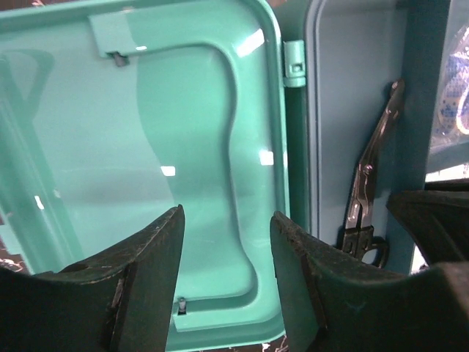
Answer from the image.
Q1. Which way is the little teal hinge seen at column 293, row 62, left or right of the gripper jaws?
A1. right

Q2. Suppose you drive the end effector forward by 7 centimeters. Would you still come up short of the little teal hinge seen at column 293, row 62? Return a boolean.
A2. false

